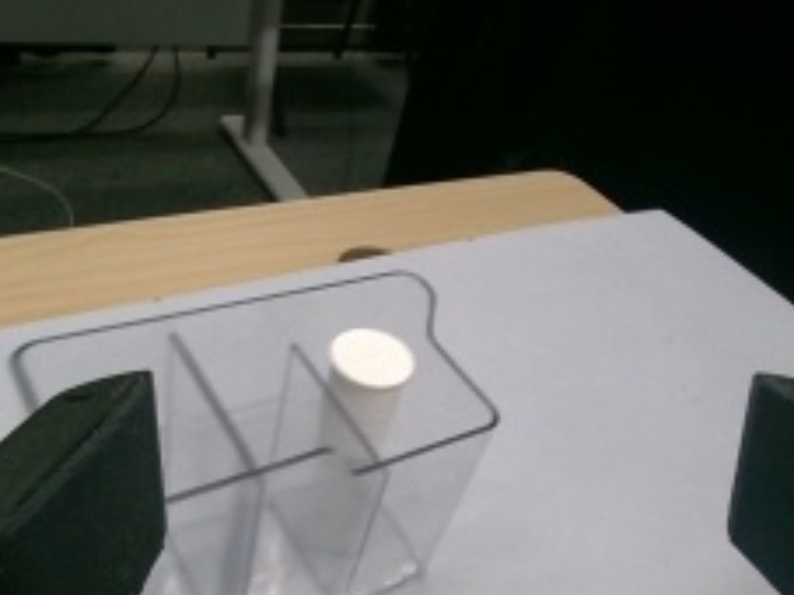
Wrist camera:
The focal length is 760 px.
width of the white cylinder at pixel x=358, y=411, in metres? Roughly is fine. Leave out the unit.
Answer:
0.02
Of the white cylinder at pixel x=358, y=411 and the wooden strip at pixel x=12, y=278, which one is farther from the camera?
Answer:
wooden strip
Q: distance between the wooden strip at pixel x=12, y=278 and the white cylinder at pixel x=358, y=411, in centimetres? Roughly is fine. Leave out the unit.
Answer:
25
